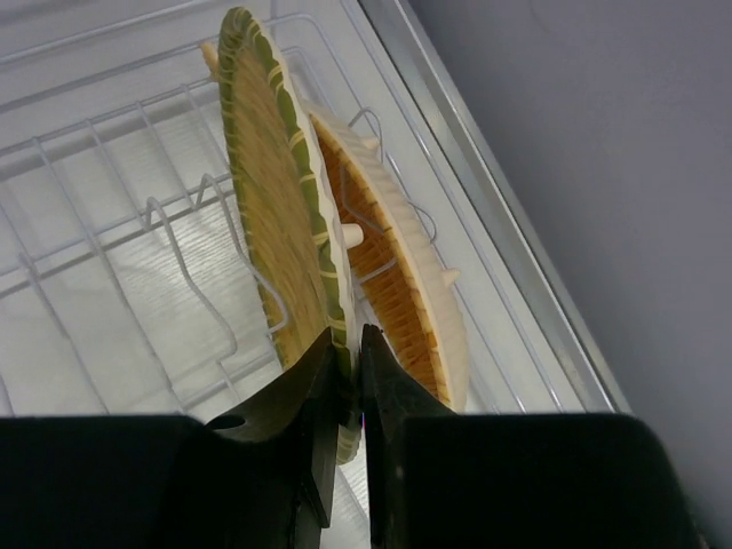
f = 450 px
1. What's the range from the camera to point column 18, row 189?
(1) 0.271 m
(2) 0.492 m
(1) 0.271 m
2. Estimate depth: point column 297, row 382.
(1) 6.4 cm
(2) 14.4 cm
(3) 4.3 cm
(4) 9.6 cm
(4) 9.6 cm
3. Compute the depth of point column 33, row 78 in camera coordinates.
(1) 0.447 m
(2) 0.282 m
(2) 0.282 m
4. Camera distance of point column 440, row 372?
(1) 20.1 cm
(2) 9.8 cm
(1) 20.1 cm
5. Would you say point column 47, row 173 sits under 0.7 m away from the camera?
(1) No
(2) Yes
(2) Yes
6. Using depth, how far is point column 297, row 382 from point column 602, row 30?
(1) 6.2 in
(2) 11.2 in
(2) 11.2 in
